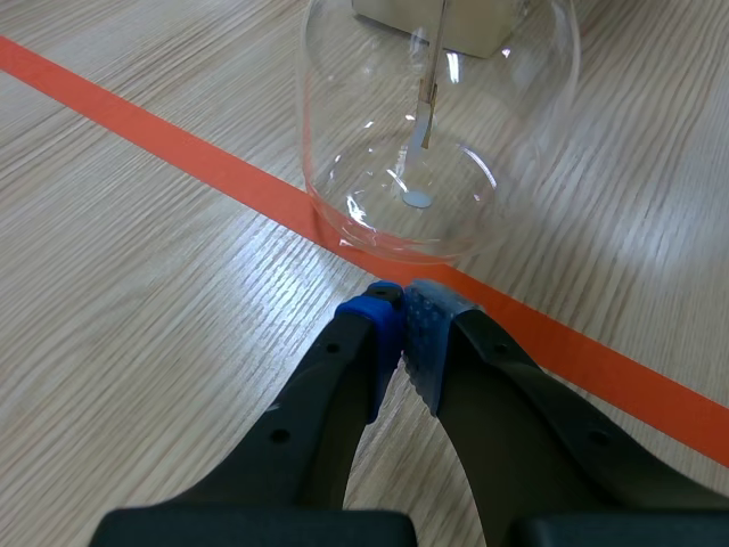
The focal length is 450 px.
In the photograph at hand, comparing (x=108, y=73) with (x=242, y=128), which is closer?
(x=242, y=128)

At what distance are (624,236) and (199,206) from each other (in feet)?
0.596

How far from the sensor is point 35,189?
195 mm

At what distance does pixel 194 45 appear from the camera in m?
0.254

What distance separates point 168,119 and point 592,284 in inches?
8.26

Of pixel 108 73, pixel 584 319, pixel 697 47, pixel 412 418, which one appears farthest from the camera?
pixel 697 47

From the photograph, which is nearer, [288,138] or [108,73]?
[288,138]

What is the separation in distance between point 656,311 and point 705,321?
0.059 ft

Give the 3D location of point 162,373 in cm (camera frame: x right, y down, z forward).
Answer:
(-7.1, 3.1, 15.3)

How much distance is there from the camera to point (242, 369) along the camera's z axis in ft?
0.507

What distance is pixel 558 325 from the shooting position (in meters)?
0.166

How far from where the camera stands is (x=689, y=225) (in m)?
0.193

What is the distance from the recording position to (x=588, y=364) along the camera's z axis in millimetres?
158

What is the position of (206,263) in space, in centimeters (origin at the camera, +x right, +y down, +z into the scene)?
(-6.4, -0.8, 17.7)

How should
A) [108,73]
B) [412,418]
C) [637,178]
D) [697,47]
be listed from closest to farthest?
[412,418]
[637,178]
[108,73]
[697,47]

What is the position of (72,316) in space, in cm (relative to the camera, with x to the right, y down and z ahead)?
(-10.9, 1.2, 16.3)

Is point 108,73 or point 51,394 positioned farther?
point 108,73

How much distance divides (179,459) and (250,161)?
0.130m

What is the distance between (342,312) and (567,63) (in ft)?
0.750

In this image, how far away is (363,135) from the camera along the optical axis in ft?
0.710

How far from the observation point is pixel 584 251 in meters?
0.185

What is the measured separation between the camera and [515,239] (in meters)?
0.187

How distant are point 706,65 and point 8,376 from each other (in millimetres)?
369
